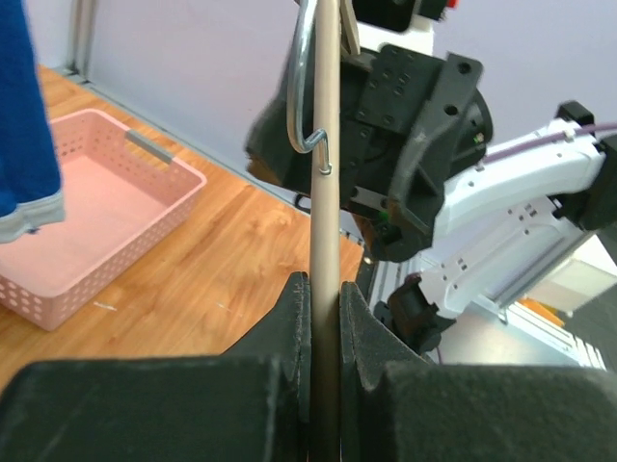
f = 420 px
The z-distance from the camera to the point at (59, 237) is 55 centimetres.
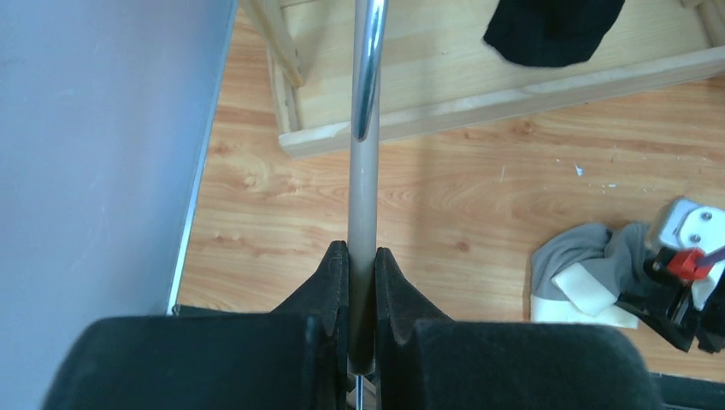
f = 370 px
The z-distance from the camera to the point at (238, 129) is 49 centimetres.
